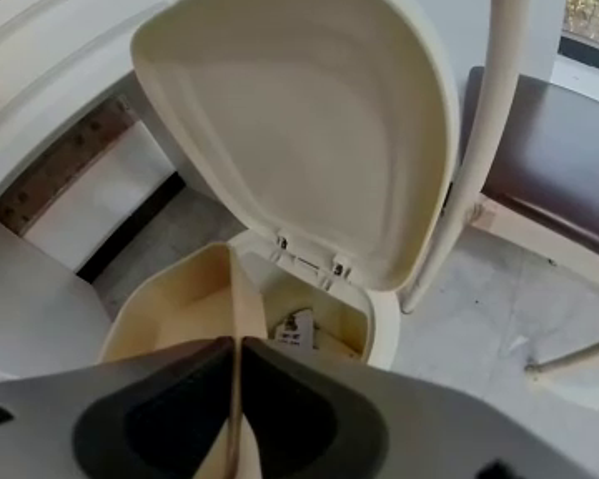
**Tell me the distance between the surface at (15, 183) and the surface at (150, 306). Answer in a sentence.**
The real-world distance between the surface at (15, 183) and the surface at (150, 306) is approximately 867 mm.

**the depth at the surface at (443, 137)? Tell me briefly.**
The depth of the surface at (443, 137) is 77 mm.

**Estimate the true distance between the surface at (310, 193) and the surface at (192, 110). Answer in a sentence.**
The real-world distance between the surface at (310, 193) and the surface at (192, 110) is approximately 100 mm.

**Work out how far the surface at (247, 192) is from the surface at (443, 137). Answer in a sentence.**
The segment joining the surface at (247, 192) and the surface at (443, 137) has a length of 175 mm.

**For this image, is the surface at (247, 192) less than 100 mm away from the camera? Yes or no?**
no

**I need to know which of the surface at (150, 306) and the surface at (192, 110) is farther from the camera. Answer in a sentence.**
Measured from the camera, the farther of the surface at (150, 306) and the surface at (192, 110) is the surface at (150, 306).

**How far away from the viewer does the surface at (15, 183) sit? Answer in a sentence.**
Measured from the camera, the surface at (15, 183) is 476 mm away.

